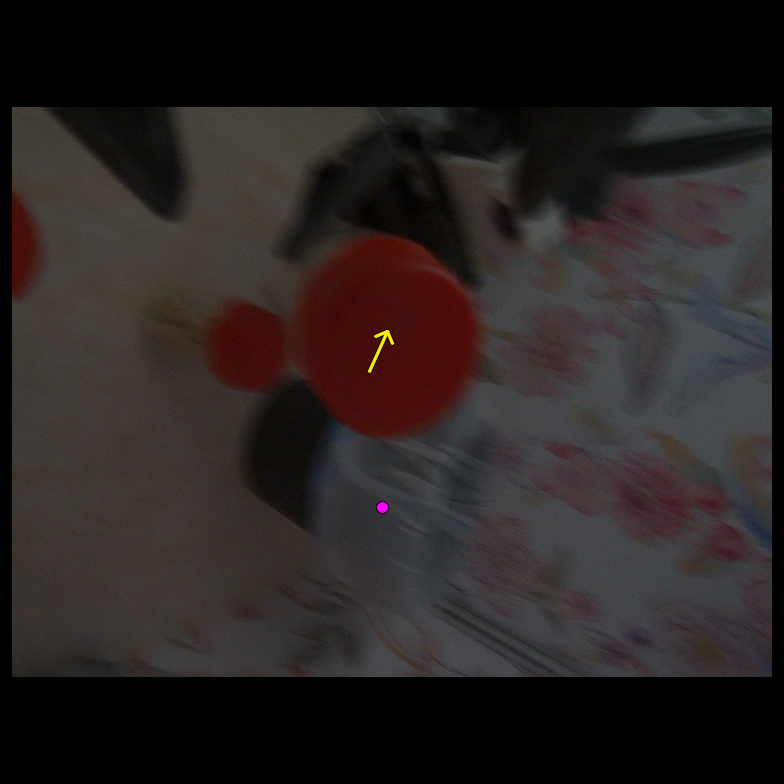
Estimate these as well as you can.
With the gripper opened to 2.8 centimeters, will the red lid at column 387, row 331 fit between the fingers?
No
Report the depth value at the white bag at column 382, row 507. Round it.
Maybe 37 centimeters.
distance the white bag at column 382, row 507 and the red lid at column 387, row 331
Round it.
I'd say 26 centimeters.
